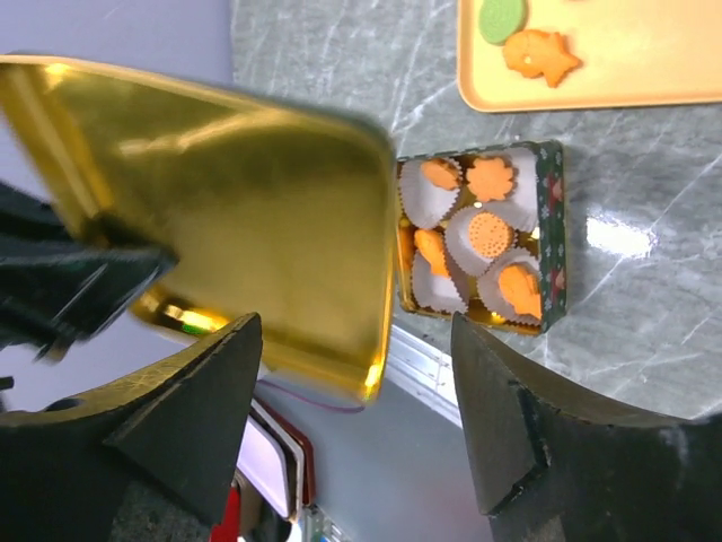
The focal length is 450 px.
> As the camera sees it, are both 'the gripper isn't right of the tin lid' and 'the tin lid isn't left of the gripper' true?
No.
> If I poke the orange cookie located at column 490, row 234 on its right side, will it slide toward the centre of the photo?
Yes.
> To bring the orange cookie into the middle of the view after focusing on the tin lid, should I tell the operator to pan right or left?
Right.
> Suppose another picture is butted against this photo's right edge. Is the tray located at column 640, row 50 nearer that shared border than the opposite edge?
Yes.
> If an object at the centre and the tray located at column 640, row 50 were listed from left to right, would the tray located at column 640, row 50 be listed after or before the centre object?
After.
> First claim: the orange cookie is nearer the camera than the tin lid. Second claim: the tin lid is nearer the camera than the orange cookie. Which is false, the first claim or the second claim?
The first claim.
